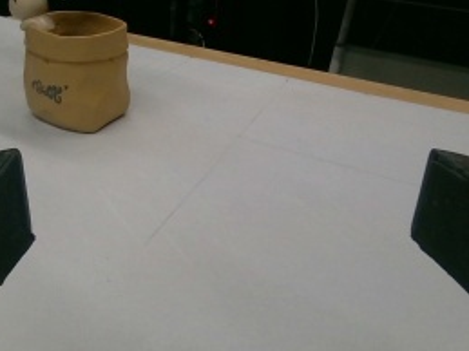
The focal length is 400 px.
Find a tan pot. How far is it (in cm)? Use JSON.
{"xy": [75, 73], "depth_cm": 28.2}
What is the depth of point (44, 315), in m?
0.173
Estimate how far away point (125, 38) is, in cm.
30.1
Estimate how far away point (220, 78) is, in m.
0.419
